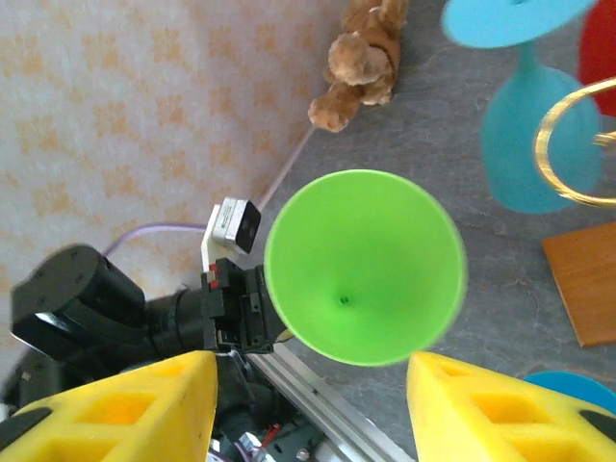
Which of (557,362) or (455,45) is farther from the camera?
(455,45)

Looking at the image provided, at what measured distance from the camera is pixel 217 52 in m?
0.628

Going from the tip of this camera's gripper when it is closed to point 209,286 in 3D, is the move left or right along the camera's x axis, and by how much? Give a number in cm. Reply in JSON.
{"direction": "left", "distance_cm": 7.8}

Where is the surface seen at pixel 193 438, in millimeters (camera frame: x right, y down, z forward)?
(-25, 44, 78)

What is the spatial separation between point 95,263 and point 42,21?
15.44 inches

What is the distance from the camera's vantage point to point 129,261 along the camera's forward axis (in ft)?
2.150

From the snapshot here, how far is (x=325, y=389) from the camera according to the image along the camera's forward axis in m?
0.512

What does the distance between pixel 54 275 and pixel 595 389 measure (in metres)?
0.377

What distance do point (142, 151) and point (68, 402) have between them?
60.4 cm

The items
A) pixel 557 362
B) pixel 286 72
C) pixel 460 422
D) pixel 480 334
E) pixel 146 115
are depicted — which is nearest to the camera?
pixel 460 422

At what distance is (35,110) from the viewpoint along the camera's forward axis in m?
0.489

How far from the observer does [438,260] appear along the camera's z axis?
6.80 inches

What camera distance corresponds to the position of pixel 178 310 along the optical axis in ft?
0.988

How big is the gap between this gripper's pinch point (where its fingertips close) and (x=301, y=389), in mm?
480

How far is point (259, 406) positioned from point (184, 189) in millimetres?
398

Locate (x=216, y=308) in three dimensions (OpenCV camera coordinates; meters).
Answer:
(-0.070, 0.059, 0.273)

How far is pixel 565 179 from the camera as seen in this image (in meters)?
0.258

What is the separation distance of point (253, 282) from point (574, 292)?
340mm

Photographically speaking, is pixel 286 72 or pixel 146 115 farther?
pixel 286 72

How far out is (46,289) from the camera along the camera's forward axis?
0.255 meters

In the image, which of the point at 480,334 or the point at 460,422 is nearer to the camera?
the point at 460,422

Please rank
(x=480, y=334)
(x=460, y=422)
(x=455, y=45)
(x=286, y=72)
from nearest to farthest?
(x=460, y=422) → (x=480, y=334) → (x=455, y=45) → (x=286, y=72)

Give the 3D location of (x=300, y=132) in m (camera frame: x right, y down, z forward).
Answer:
(-0.024, -0.208, 0.820)

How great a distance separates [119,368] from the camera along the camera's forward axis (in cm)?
30.2

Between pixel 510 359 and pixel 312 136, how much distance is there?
0.509 metres

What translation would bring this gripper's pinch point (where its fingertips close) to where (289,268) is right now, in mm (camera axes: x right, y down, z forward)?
(-11, -16, 86)

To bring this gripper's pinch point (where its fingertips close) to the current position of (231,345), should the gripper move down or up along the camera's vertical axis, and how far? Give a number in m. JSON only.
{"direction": "down", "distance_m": 0.054}
